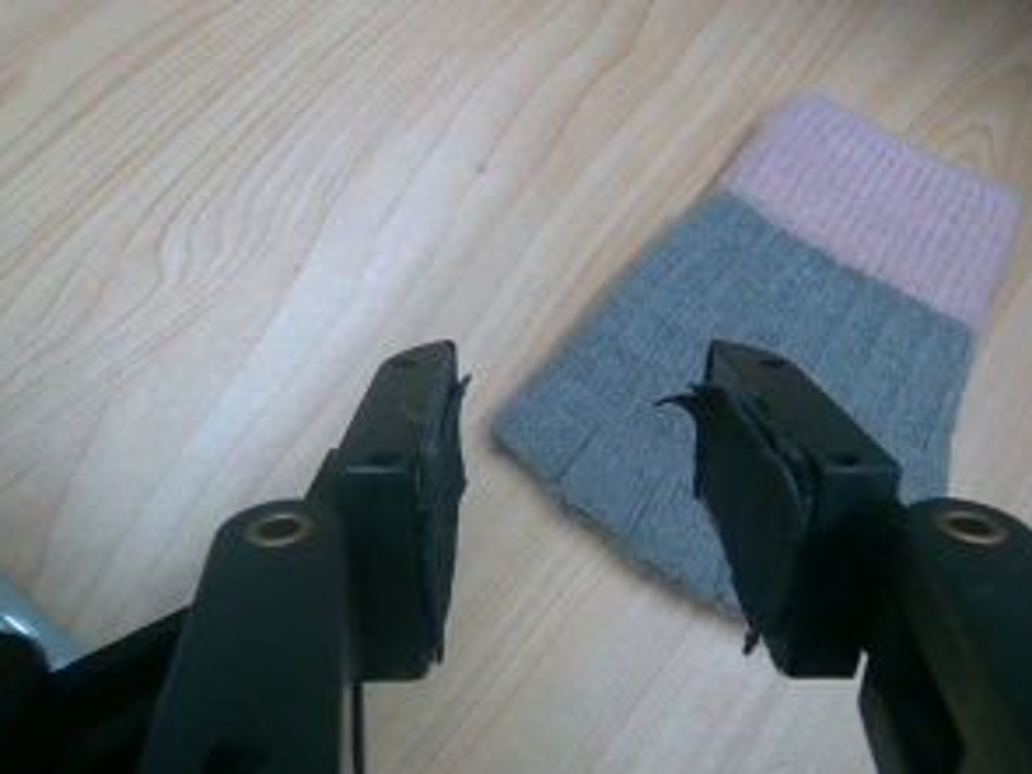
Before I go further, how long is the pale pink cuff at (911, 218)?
approximately 8.2 centimeters
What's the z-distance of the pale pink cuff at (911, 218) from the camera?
approximately 21.9 centimeters
